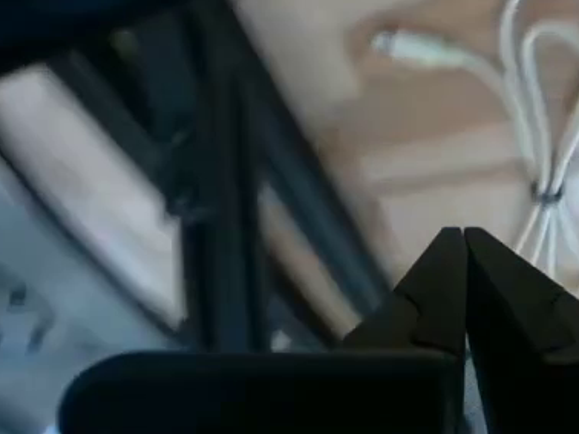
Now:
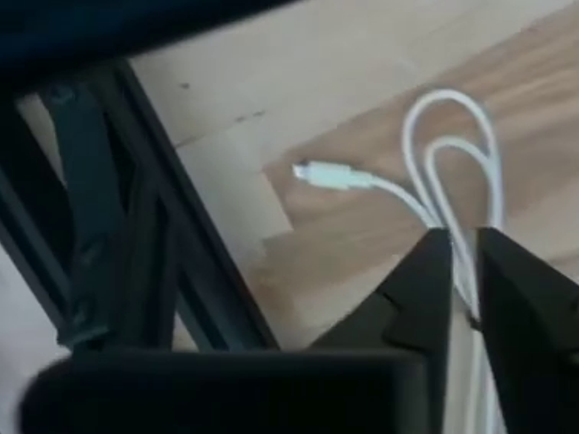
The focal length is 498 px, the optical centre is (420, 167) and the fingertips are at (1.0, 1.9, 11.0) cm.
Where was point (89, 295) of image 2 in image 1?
[188, 178]
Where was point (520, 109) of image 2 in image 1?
out of view
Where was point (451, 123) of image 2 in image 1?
[560, 5]
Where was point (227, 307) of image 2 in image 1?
[297, 162]
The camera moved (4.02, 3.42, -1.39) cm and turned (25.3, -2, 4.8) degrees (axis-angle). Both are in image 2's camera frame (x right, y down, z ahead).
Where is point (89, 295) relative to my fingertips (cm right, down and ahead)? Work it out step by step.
Match in image 1: (188, 178)
Lens distortion: small
With the camera's turn undone = (188, 178) rotated by (-25.3, 2, -4.8) degrees = (193, 436)
Shift in y = 436 − 295 = 141 px
Pixels from centre = 436 − 167 = 269 px
Depth = (focal length × move down − pixels from centre × move ahead) / shift = (498 × 3.42 − 269 × (-1.39)) / 141 = (1703.16 − (-373.91)) / 141 = 2077.07 / 141 = 14.7 cm
Right of the camera = (x − centre x) × depth / focal length = (89 − 420) × 14.7 / 498 = -9.8 cm
Down from the camera = (y − centre y) × depth / focal length = (295 − 167) × 14.7 / 498 = 3.8 cm
From the fingertips = (right, down, depth) − fingertips = (-9.8, 3.8, 14.7) − (1.0, 1.9, 11.0) = (-10.8, 1.9, 3.7) cm
Would closing now pinch that exact spot? no
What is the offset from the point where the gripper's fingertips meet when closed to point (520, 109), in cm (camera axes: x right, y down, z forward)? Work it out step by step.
Match in image 1: out of view, so can't triangulate
Estimated depth ≈ 18.1 cm
Right of the camera = (x − centre x) × depth / focal length = (520 − 420) × 18.1 / 498 = 3.6 cm
Down from the camera = (y − centre y) × depth / focal length = (109 − 167) × 18.1 / 498 = -2.1 cm
From the fingertips = (right, down, depth) − fingertips = (3.6, -2.1, 18.1) − (1.0, 1.9, 11.0) = (2.6, -4.0, 7.1) cm
Would closing now pinch that exact spot? no
